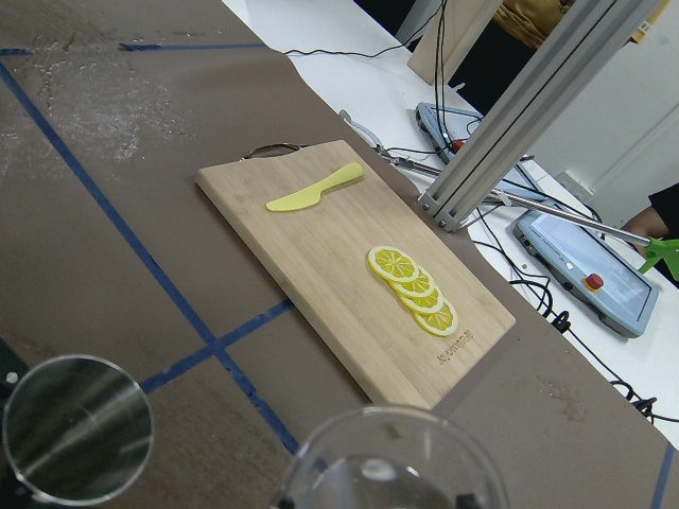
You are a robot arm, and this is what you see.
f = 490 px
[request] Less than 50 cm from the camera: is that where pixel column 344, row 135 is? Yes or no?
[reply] no
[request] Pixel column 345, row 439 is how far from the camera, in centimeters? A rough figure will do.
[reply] 28 cm from the camera.
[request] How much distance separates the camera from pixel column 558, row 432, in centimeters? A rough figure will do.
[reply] Its depth is about 52 cm.
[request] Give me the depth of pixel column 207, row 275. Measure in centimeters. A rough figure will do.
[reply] It's 45 cm away.
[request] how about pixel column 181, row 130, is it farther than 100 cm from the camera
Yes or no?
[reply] no
